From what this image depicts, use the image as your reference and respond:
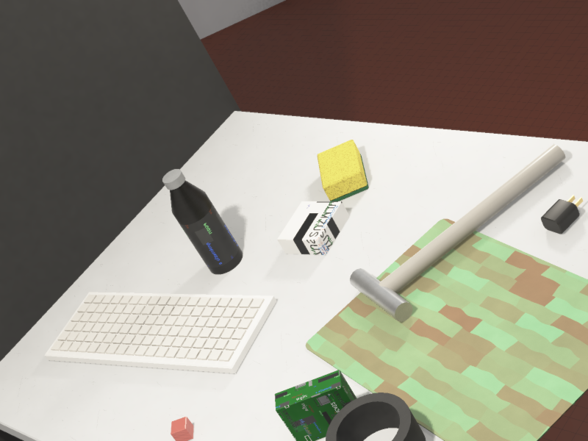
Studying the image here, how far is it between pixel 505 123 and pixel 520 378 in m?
1.553

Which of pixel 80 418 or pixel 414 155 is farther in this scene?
pixel 414 155

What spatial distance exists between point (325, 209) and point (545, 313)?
16.16 inches

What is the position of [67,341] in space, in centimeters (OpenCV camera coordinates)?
(-33.8, 18.0, 170.5)

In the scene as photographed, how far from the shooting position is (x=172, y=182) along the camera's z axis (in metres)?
1.602

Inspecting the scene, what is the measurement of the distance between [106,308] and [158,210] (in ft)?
0.784

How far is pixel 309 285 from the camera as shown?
157.7 centimetres

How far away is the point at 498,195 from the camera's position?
59.19 inches

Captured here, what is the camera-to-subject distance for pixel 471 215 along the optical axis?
149.6cm

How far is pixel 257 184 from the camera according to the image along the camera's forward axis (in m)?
1.829

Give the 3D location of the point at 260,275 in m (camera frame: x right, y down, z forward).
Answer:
(-0.048, 0.080, 1.643)

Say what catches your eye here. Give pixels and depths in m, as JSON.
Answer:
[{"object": "bottle", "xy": [202, 224], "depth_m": 1.633}, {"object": "cube", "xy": [182, 429], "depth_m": 1.436}]

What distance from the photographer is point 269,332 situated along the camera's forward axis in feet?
5.049

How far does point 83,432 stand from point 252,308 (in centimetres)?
28.3

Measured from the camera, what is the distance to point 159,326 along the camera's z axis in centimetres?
162.7

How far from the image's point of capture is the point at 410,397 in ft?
4.381

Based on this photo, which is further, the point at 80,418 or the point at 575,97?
the point at 575,97

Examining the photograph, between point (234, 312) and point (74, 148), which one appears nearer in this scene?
point (234, 312)
